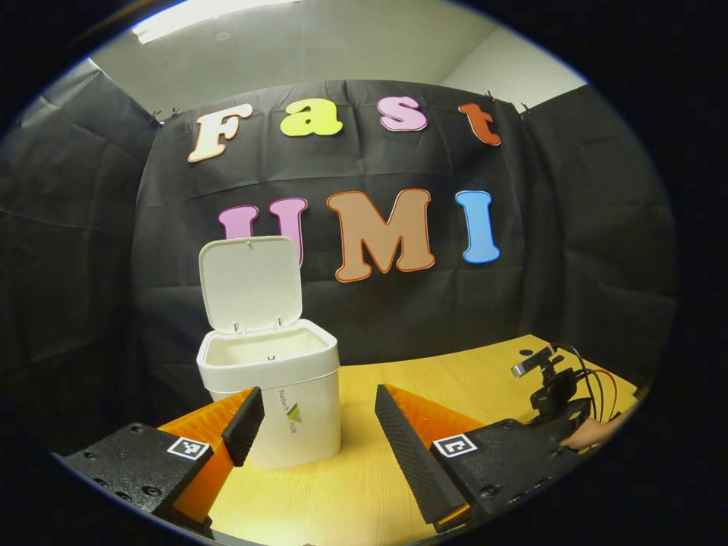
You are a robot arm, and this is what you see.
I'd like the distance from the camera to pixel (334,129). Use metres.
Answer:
0.688
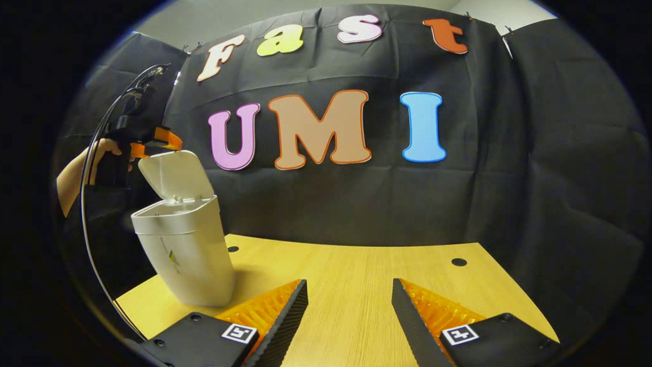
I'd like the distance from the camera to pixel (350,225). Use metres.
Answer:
0.714
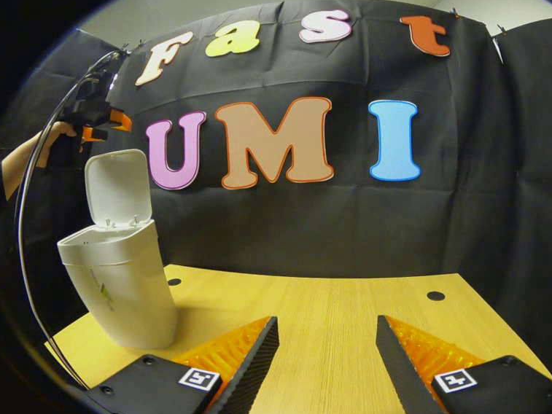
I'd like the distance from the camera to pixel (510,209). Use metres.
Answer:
0.520
